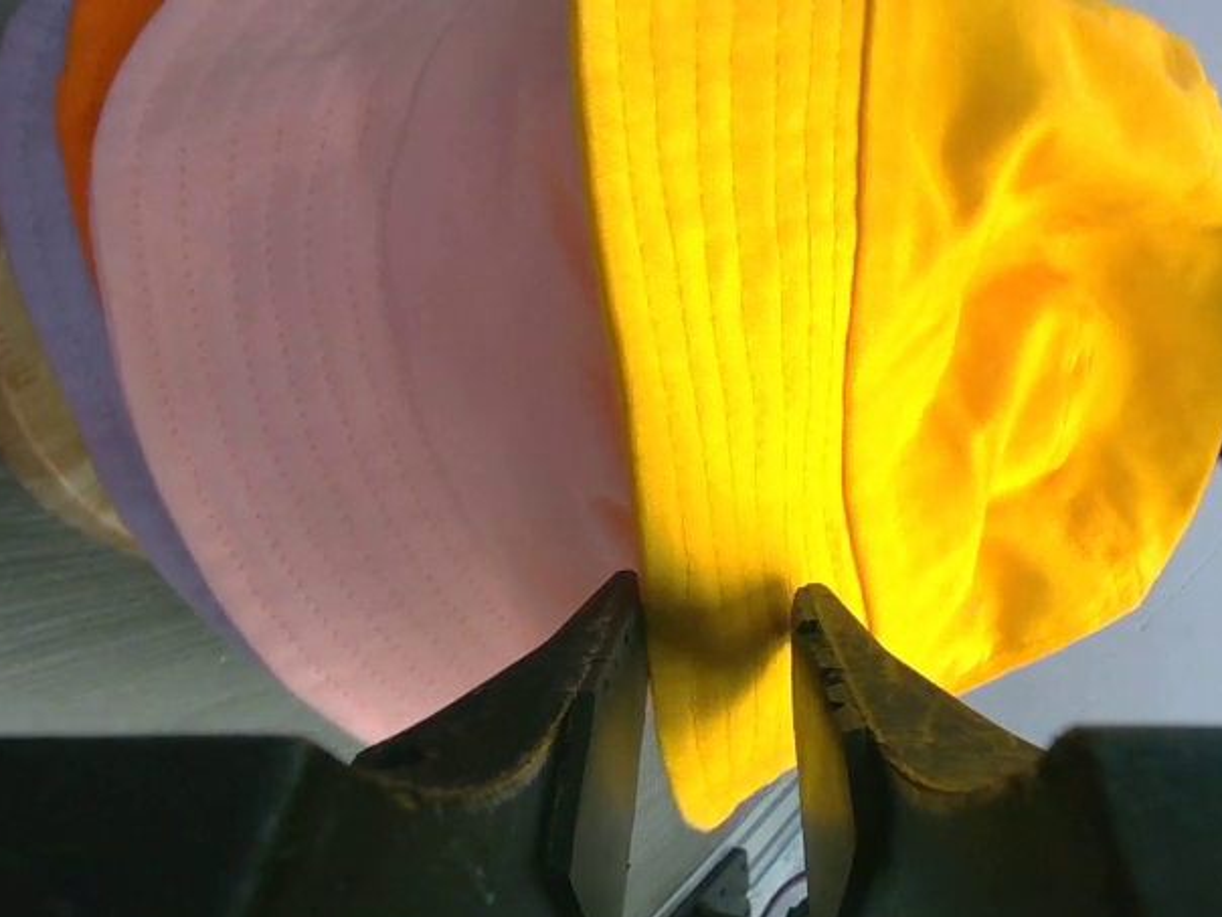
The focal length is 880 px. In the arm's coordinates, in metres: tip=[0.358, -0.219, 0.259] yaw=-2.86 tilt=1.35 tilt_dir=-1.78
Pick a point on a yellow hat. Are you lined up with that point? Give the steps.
Yellow hat: pixel (927, 197)
Going straight down, the gripper lands at: (713, 596)
Error right in the picture: about 0.007 m
Error up in the picture: about 0.069 m
Picture right, in the arm's axes = (cos(yaw), sin(yaw)) = (cos(-2.86), sin(-2.86)) = (-0.961, -0.278)
Picture up, in the arm's axes = (-sin(yaw), cos(yaw)) = (0.278, -0.961)
Move = error right * picture right + error up * picture up = 0.007 * (-0.961, -0.278) + 0.069 * (0.278, -0.961) = (0.012, -0.068) m
Target = tip + move = (0.358, -0.219) + (0.012, -0.068) = (0.370, -0.287) m
Length of the move = sqrt(0.012^2 + (-0.068)^2) = 0.069 m
Lined up (within 0.02 m)? 0.069 >= 0.02, so no
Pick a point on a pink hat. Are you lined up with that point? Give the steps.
Pink hat: pixel (344, 217)
Going straight down, the gripper lands at: (713, 596)
Error right in the picture: about -0.028 m
Error up in the picture: about 0.071 m
Picture right, in the arm's axes = (cos(yaw), sin(yaw)) = (cos(-2.86), sin(-2.86)) = (-0.961, -0.278)
Picture up, in the arm's axes = (-sin(yaw), cos(yaw)) = (0.278, -0.961)
Move = error right * picture right + error up * picture up = -0.028 * (-0.961, -0.278) + 0.071 * (0.278, -0.961) = (0.047, -0.060) m
Target = tip + move = (0.358, -0.219) + (0.047, -0.060) = (0.405, -0.279) m
Length of the move = sqrt(0.047^2 + (-0.060)^2) = 0.076 m
Lined up (within 0.02 m)? 0.076 >= 0.02, so no
